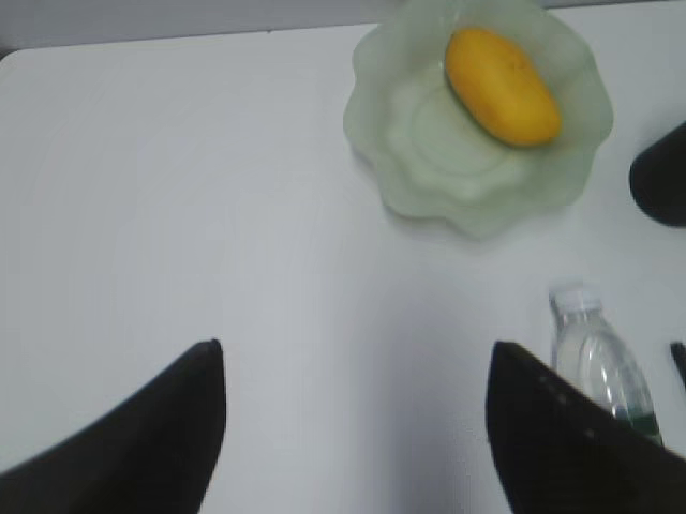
Operator: Scanning the photo from its left edge to its right, does the centre come after or before the mango?
A: after B: before
Robot: B
Operator: If the hand sits mid-frame, which side of it, right or left, has less room to spare because of the bottle near [594, 359]?
A: right B: left
Robot: A
Operator: Suppose the image is mirrored so that its left and right trade places. Is the mango then on the right or left side?
A: right B: left
Robot: B
